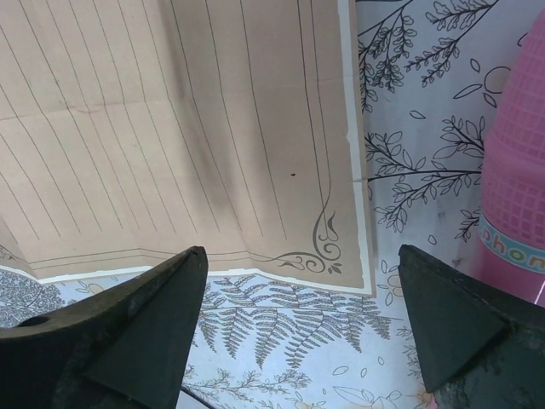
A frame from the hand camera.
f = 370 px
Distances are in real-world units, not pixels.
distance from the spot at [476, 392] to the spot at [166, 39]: 151mm.
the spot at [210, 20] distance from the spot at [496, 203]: 115mm.
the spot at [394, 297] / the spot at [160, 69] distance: 143mm.
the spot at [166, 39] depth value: 144mm.
